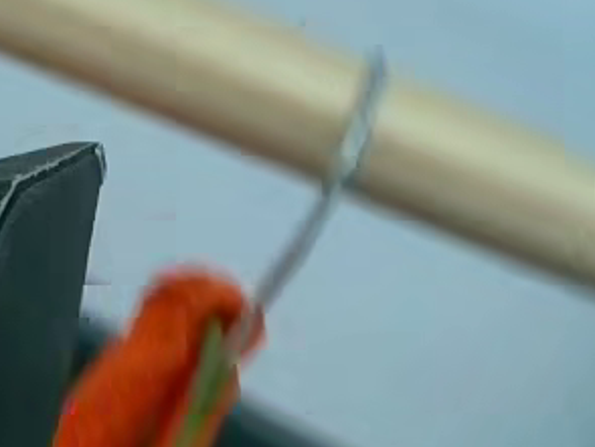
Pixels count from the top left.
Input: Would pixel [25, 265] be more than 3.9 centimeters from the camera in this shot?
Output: Yep
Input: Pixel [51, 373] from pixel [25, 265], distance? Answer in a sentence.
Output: The real-world distance between pixel [51, 373] and pixel [25, 265] is approximately 1.4 centimeters.
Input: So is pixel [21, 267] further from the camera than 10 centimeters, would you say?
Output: Nope
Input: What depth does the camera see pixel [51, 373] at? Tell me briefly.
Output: The distance between the lens and pixel [51, 373] is 8.4 centimeters.
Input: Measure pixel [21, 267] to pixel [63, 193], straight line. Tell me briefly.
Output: Straight-line distance, pixel [21, 267] to pixel [63, 193]: 1.6 centimeters.
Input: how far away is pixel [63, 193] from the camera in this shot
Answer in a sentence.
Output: The distance between the camera and pixel [63, 193] comes out to 8.9 centimeters.
